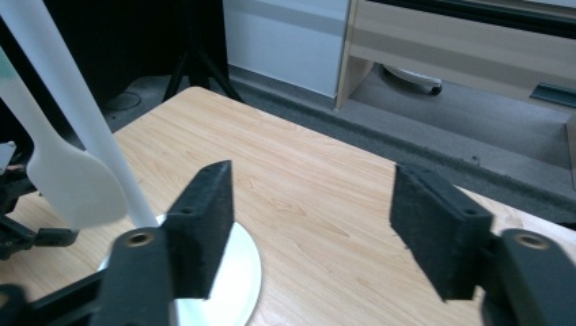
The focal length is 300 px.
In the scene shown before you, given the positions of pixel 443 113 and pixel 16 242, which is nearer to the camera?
pixel 16 242

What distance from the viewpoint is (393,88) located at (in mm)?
1876

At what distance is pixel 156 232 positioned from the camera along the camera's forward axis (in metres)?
0.067

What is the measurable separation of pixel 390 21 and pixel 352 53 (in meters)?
0.234

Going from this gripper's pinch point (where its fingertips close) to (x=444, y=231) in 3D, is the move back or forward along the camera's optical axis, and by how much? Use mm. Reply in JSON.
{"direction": "back", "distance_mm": 39}

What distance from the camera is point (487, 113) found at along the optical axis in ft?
5.610

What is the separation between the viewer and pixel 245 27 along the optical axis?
1658 millimetres

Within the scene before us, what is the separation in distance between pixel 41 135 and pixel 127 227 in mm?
330

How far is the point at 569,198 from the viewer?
4.109 ft

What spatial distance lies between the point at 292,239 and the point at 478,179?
125.7 cm

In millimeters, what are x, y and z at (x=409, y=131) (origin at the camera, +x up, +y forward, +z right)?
(169, 1574, 652)

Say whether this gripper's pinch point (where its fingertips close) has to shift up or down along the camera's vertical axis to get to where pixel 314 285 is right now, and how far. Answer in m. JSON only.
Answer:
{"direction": "down", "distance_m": 0.150}

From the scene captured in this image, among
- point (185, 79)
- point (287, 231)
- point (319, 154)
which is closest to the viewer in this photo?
point (287, 231)

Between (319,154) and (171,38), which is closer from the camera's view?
(319,154)

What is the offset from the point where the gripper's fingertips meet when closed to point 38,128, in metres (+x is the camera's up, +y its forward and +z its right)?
(0.023, 0.026, -0.126)

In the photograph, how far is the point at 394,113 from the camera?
5.528 ft

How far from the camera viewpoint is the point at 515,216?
0.455 meters

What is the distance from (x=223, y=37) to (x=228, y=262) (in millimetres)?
1400

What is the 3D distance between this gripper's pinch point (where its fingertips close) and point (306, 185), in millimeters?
386

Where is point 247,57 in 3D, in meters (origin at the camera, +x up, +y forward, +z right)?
(0.635, 1.783, -0.239)

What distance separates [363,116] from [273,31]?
2.205 feet

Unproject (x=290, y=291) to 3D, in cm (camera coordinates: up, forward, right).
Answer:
(-16.2, 37.0, 0.3)

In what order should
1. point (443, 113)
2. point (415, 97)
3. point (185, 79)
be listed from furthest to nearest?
point (185, 79), point (415, 97), point (443, 113)

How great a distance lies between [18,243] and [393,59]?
143.5 centimetres

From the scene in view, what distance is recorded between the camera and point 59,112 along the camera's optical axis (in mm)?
1335

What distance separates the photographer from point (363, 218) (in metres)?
0.451
